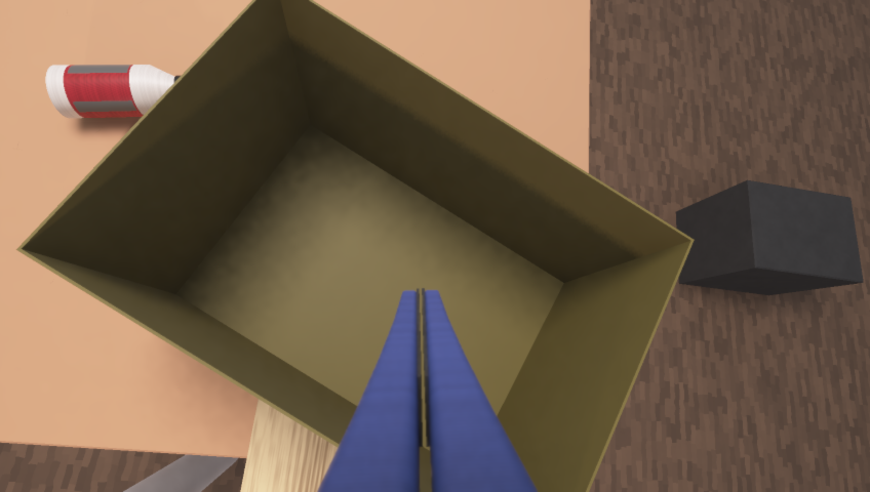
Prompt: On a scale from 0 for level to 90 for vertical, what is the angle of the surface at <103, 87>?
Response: 25 deg

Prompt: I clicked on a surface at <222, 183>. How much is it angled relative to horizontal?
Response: 90 deg

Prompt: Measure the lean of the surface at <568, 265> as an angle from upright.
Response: 0 deg

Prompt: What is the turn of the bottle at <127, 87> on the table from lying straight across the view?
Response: 7 deg

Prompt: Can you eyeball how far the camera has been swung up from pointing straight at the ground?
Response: 16 deg

